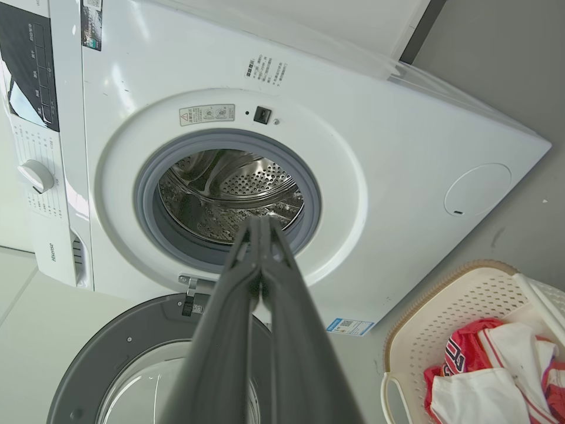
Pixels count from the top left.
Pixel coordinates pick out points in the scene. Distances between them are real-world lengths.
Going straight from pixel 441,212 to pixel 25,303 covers 159.1cm.
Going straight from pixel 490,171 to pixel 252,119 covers 40.2cm.
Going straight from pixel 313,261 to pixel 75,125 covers 50.0cm.
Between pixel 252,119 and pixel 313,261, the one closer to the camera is pixel 252,119.
